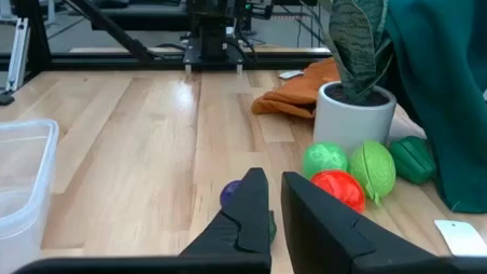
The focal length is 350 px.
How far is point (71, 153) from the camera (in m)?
0.45
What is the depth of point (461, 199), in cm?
36.1
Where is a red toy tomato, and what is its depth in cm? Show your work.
Location: (334, 181)
Opposite edges: (321, 171), (364, 200)
Size in pixels = √((364 - 321)² + (200 - 171)²) = 52 px
Physical size ≈ 4.6 cm
Distance from the camera = focal length × physical size / size in pixels = 350 × 4.6 / 52 = 31.0 cm
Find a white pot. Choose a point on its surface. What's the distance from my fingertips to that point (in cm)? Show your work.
Where the fingertips would meet: at (267, 185), depth ≈ 10.9 cm
White pot: at (348, 124), depth ≈ 42.1 cm
Ahead = object depth - fingertip depth = 42.1 - 10.9 = 31.2 cm
Right of the fingertips ≈ 12.8 cm
Down from the fingertips ≈ -2.0 cm
Distance = √(ahead² + right² + down²) = √(31.2² + 12.8² + (-2.0)²) = 33.8 cm
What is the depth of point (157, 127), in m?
0.52
